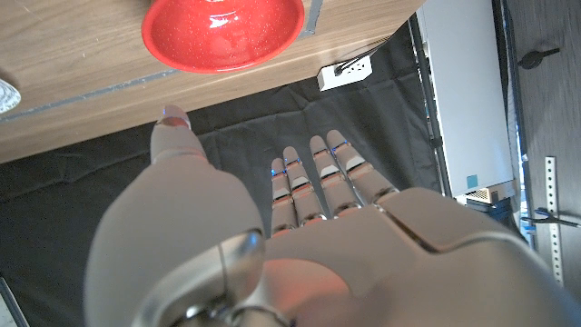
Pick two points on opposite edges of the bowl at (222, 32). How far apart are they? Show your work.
Physical size ~ 15.6 cm
Opposite edges: (142, 37), (297, 37)
Size in the image = 297 - 142 = 155 px
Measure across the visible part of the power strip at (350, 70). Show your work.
Physical size ~ 14.0 cm
Opposite edges: (318, 80), (370, 65)
Size in the image = sqrt((370 - 318)**2 + (80 - 65)**2) = 54 px
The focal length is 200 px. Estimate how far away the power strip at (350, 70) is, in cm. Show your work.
Depth = focal length * physical size / size in the image = 200 * 14.0 / 54 = 51.9 cm
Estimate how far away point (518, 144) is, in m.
1.183
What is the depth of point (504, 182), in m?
1.246
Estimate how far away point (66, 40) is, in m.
0.226
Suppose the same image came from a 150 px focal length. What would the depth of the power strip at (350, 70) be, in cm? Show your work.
Depth = focal length * physical size / size in the image = 150 * 14.0 / 54 = 38.9 cm
